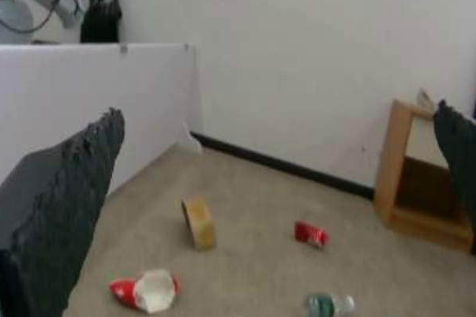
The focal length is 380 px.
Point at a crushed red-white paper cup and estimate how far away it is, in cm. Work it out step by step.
Location: (151, 292)
Endpoints: (119, 301), (177, 284)
Apparent size = sqrt((177 - 119)**2 + (301 - 284)**2) = 60 px
Real size ~ 14.2 cm
Distance from the camera = focal length * real size / apparent size = 380 * 14.2 / 60 = 89.9 cm
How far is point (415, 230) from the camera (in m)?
1.781
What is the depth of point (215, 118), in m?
2.117
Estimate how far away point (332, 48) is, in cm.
201.8
